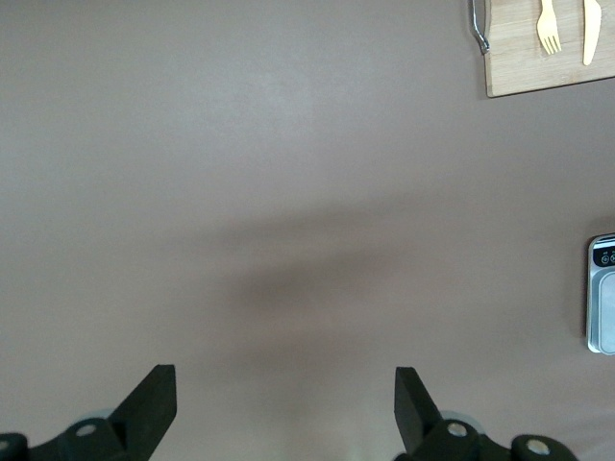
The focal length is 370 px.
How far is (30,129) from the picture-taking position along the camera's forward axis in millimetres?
514

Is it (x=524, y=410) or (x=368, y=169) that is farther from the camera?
(x=524, y=410)

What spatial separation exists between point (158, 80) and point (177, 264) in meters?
0.265

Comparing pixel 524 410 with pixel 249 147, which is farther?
pixel 524 410

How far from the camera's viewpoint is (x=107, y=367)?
1.974 ft

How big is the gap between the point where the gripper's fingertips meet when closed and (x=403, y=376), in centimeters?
5.1

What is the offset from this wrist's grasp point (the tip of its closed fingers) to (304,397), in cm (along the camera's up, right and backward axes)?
(-21.5, -0.1, -46.8)

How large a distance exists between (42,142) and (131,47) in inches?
7.24

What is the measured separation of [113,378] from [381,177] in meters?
0.539

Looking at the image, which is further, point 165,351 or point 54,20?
point 165,351

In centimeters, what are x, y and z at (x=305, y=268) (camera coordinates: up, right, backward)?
(-5.2, -0.8, -58.0)

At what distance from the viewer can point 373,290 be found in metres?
0.594

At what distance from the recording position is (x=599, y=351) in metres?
0.638

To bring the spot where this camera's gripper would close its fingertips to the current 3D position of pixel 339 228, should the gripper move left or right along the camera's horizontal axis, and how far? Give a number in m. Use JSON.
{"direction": "right", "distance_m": 0.055}

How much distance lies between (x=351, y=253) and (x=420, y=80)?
269mm

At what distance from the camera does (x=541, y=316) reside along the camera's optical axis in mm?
618

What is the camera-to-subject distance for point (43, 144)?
52.0 centimetres

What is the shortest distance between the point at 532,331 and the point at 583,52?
0.433 meters

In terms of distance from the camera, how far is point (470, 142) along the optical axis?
1.799 ft

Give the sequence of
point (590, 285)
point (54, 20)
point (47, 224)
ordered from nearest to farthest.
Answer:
point (54, 20) → point (47, 224) → point (590, 285)

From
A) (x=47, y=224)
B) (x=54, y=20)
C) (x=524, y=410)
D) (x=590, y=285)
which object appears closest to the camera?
(x=54, y=20)

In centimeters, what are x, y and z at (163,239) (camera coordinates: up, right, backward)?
(-0.7, -22.1, -55.9)

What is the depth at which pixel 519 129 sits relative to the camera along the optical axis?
0.547m

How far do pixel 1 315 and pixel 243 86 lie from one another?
512mm

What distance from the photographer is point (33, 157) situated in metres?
0.523

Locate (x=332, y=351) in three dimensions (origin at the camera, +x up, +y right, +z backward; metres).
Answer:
(-0.192, 0.035, -0.615)

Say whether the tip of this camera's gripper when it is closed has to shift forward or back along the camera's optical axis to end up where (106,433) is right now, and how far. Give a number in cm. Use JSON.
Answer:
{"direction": "back", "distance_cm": 6.1}
